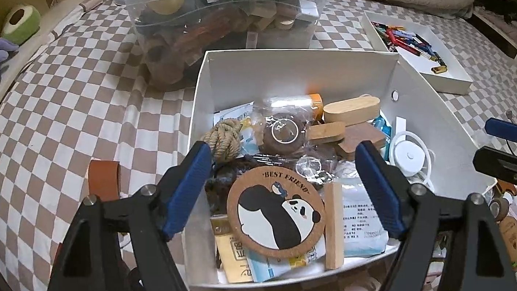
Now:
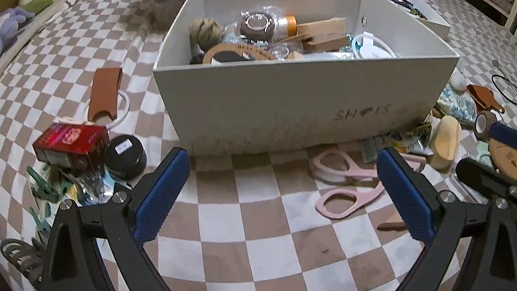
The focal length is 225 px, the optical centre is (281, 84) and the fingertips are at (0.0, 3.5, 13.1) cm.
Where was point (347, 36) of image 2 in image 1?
[383, 135]
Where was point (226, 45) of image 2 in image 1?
[249, 171]
